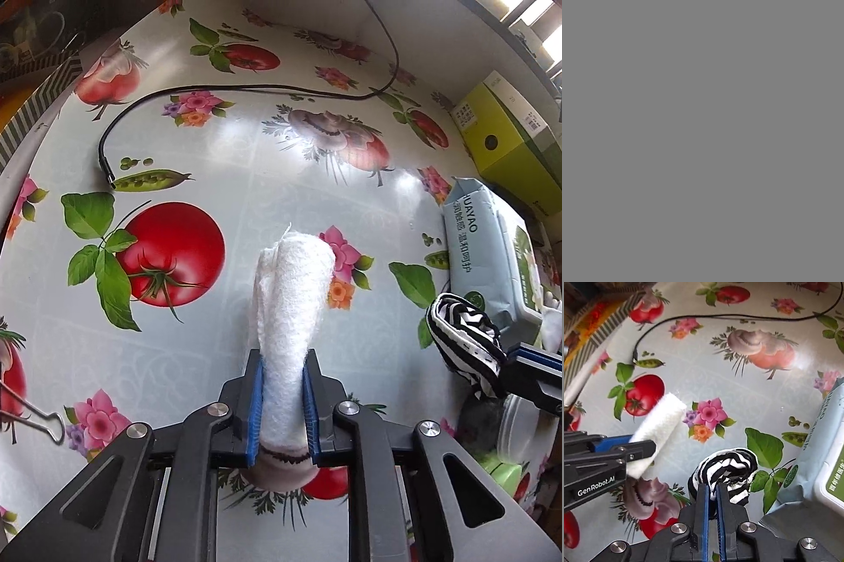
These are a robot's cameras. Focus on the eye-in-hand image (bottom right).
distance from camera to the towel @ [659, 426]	20 centimeters.
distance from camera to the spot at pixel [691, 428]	23 centimeters.
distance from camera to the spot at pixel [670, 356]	29 centimeters.
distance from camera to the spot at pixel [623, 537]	20 centimeters.
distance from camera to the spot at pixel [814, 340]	24 centimeters.
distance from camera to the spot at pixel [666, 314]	32 centimeters.
